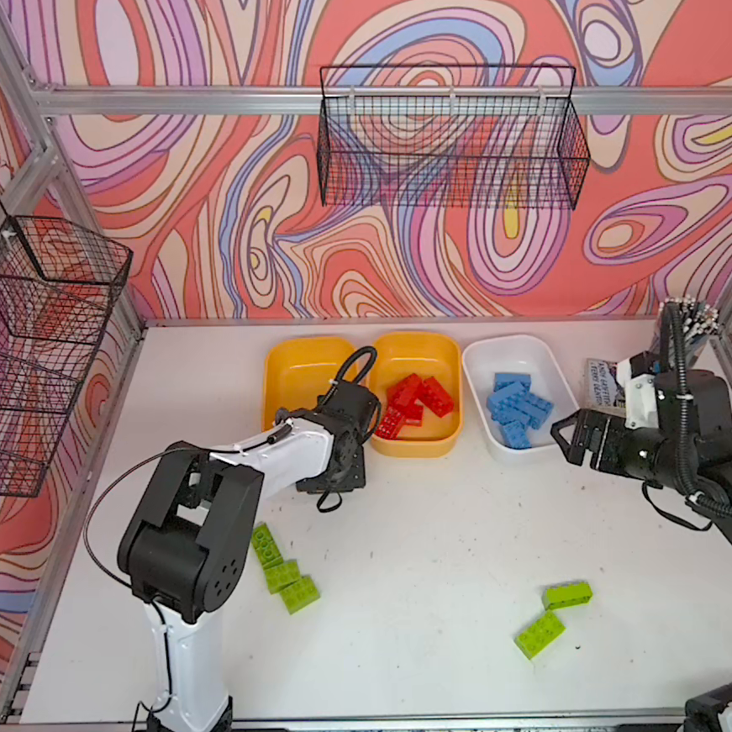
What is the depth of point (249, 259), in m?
1.180
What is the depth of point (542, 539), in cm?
93.8
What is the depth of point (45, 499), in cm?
98.3
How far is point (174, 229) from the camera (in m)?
1.127
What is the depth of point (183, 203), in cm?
108.3
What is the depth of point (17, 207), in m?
0.856
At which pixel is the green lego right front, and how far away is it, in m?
(538, 637), 0.833 m
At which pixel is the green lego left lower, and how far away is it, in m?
(302, 594), 0.868 m
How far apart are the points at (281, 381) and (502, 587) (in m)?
0.531
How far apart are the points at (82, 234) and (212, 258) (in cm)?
33.3
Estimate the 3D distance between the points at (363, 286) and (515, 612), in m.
0.675
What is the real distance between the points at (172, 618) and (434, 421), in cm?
61.2
